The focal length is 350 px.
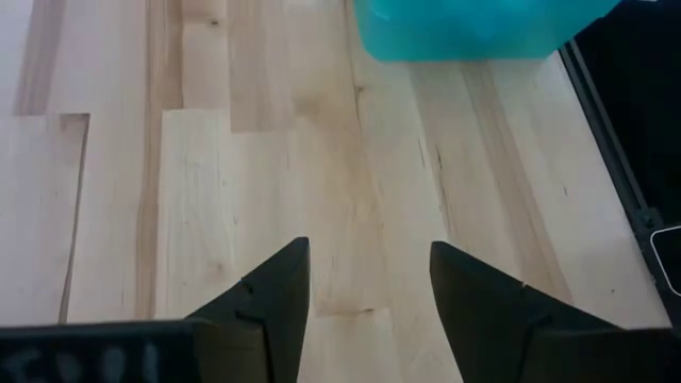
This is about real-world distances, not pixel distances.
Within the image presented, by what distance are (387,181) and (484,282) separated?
6.61 inches

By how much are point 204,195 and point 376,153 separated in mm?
119

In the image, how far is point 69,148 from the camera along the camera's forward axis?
0.215 metres

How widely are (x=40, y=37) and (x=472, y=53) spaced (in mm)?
319

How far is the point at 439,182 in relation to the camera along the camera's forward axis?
0.247 metres

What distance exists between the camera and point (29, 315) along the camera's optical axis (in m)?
0.183

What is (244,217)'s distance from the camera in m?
0.218

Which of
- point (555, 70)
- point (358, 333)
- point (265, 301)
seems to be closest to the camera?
point (265, 301)

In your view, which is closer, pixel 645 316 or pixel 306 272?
pixel 306 272

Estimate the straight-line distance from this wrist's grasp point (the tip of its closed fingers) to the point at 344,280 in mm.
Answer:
111

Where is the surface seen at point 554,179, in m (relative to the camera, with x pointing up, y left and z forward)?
(0.011, -0.162, 0.262)

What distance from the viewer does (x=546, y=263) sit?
23.8 cm

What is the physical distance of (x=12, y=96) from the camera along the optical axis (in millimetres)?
221

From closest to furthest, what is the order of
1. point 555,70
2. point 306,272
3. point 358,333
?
point 306,272 → point 358,333 → point 555,70

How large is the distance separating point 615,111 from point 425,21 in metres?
0.189

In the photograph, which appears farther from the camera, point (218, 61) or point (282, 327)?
point (218, 61)

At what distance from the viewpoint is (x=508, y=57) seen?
0.296 metres

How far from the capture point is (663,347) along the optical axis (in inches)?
1.47

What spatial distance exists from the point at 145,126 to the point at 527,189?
274mm

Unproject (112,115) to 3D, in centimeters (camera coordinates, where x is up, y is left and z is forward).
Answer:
(5.2, 15.4, 22.7)

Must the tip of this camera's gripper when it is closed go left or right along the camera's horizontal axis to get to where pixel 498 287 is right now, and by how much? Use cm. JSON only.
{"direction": "right", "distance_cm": 2.3}

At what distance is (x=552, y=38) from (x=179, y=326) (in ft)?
1.087

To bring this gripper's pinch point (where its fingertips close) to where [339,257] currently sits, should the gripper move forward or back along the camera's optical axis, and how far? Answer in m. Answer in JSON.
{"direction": "forward", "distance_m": 0.109}

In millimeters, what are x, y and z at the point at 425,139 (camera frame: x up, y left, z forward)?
(40, -61, 257)

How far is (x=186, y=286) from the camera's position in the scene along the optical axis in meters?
0.199

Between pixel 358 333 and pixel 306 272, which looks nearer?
pixel 306 272

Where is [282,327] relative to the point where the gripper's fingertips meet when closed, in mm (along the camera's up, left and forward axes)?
(-9, 23, -37)
